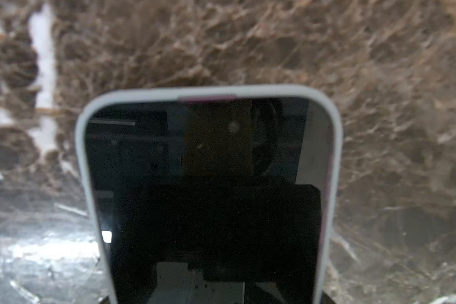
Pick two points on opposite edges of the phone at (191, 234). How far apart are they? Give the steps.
True span: about 8.6 cm
Edge pixels: (96, 234), (330, 234)
Apparent span = 330 - 96 = 234 px
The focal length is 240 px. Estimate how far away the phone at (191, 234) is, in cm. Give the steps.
Depth = focal length * true span / apparent span = 240 * 8.6 / 234 = 8.8 cm
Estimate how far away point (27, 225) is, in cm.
8.2
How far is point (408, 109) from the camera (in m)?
0.082
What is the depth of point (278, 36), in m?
0.071
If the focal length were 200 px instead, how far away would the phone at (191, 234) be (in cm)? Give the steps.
Depth = focal length * true span / apparent span = 200 * 8.6 / 234 = 7.4 cm
